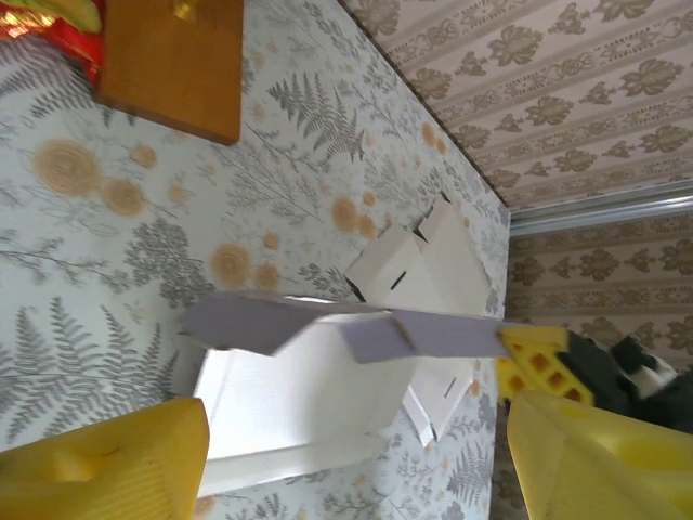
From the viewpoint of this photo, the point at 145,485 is 0.07 m away.
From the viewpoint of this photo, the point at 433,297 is 0.62 m away.
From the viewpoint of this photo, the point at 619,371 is 0.25 m away.
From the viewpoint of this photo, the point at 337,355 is 0.40 m away.
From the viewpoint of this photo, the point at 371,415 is 0.45 m away.
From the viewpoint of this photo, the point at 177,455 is 0.08 m away.
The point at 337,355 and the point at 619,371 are 0.23 m apart.
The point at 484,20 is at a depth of 0.55 m.
